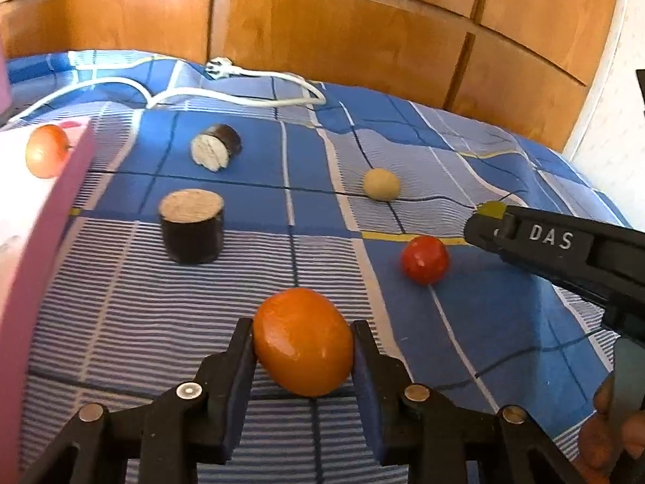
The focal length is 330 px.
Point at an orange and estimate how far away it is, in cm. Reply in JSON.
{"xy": [302, 338], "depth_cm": 10.3}
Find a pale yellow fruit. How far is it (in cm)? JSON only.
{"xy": [380, 183], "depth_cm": 23.6}
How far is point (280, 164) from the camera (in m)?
0.255
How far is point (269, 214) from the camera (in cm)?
20.9
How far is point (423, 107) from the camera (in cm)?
44.6
